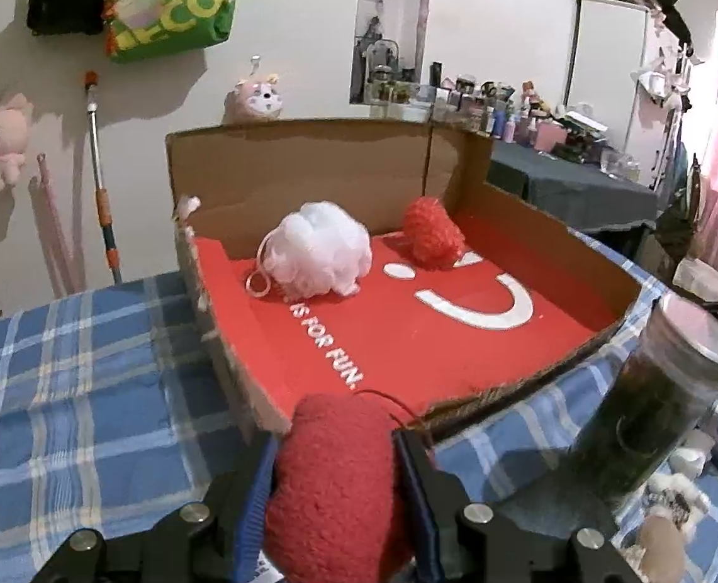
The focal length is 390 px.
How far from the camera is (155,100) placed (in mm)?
885

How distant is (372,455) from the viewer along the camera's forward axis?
0.101 metres

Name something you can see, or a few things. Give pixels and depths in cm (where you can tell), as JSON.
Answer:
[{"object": "white bath puff", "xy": [318, 253], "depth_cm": 29.9}, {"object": "cardboard box", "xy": [309, 159], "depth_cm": 35.9}, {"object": "clear jar", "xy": [648, 404]}]

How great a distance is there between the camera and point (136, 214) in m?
1.016

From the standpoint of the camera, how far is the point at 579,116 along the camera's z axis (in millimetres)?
1577

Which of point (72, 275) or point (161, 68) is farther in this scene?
point (72, 275)

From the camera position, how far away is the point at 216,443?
7.69 inches

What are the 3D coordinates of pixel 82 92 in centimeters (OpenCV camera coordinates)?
(-72.5, -57.9, 74.5)

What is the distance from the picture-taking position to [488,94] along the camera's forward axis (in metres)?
1.351

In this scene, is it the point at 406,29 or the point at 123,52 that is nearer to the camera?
the point at 123,52

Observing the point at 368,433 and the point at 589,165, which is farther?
the point at 589,165

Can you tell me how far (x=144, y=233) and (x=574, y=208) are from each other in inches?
50.43

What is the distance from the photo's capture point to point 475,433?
20.9 cm

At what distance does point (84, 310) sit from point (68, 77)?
0.904 meters

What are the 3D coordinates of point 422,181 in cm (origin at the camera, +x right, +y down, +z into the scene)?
(7.6, -13.2, 44.3)

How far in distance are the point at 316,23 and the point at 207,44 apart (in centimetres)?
39.6

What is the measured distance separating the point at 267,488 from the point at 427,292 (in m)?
0.282

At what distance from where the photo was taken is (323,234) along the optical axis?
1.006 ft
